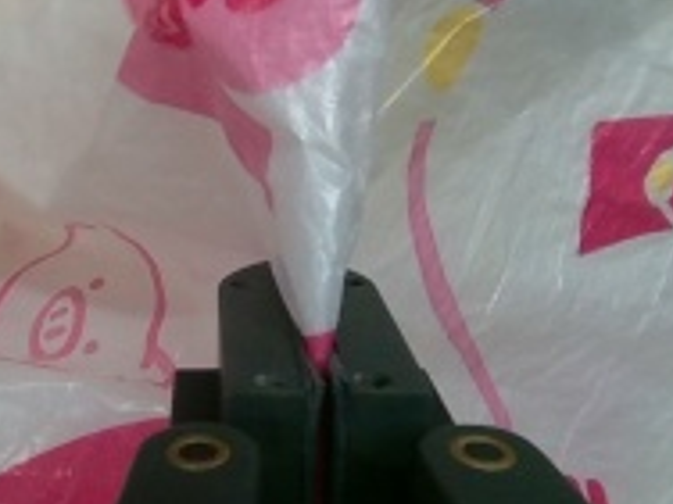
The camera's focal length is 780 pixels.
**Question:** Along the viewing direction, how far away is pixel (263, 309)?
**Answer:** about 3.7 in

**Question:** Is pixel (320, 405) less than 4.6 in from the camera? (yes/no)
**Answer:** yes

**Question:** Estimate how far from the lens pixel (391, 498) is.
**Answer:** about 3.1 in

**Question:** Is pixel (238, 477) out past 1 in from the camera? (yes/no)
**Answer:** yes

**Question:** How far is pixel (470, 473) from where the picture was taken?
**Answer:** about 2.8 in

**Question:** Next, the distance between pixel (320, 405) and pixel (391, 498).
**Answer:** about 0.5 in

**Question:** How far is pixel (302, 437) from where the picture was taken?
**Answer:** about 3.1 in

